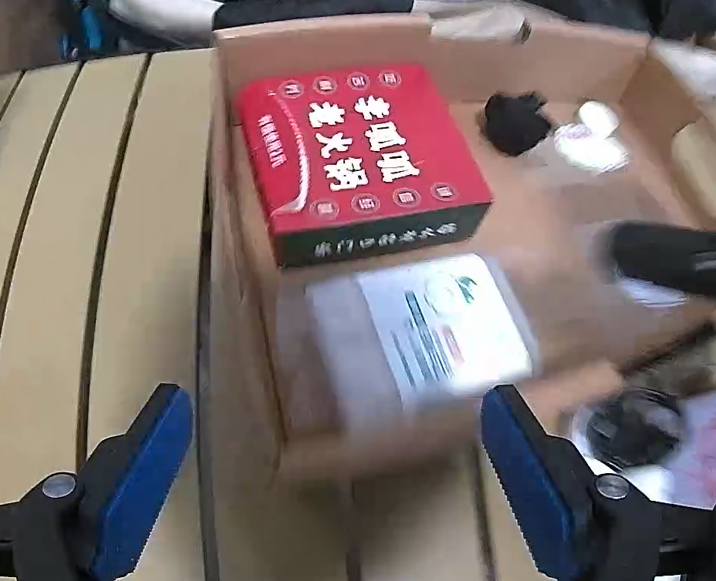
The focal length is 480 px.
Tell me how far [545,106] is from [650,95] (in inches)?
3.72

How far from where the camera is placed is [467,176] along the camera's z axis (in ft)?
0.737

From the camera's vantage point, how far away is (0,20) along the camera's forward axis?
34.0cm

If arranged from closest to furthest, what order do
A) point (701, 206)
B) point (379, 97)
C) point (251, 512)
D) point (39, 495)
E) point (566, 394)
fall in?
1. point (39, 495)
2. point (566, 394)
3. point (251, 512)
4. point (379, 97)
5. point (701, 206)

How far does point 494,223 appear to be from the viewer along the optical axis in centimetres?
25.5

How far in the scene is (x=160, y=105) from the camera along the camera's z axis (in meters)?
0.274

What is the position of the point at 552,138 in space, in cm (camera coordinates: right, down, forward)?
(13.4, -10.2, 29.4)

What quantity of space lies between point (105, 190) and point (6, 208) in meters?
0.070

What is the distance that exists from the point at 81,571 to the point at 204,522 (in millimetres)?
132

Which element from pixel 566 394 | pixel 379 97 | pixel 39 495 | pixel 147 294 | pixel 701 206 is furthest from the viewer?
pixel 701 206

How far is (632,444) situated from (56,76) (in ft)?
1.431

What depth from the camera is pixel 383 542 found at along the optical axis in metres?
0.180

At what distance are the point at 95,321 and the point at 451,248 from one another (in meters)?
0.184

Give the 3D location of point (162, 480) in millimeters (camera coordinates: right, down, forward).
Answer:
(-41, 41, 89)

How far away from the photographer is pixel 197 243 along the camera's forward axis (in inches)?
9.15

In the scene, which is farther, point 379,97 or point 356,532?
point 379,97

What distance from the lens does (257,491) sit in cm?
18.4

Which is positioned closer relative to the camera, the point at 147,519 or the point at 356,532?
the point at 147,519

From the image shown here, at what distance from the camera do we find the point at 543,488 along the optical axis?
0.078 meters

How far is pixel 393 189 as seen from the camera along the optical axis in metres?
0.215

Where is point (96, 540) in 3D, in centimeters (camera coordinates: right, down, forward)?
(-4.2, 4.2, 6.1)

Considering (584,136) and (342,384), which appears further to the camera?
(584,136)

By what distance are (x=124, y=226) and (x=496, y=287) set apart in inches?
7.44
